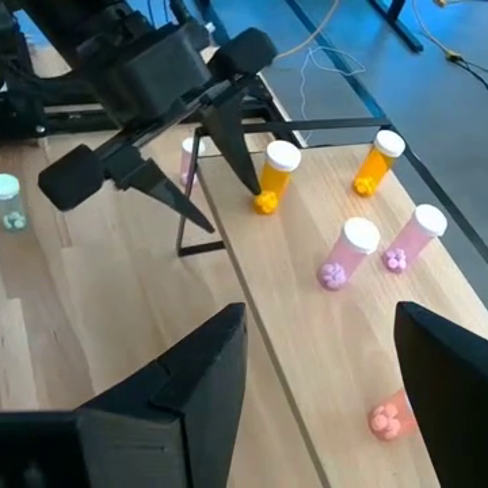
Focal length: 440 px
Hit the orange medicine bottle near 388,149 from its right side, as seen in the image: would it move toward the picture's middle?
Yes.
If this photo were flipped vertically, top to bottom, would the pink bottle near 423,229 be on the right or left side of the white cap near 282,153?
Right.
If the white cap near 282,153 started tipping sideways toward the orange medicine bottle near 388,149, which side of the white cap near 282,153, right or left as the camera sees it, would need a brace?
Right.
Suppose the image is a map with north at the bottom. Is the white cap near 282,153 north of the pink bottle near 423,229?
No.
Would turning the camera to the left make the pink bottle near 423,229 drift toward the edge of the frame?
Yes.
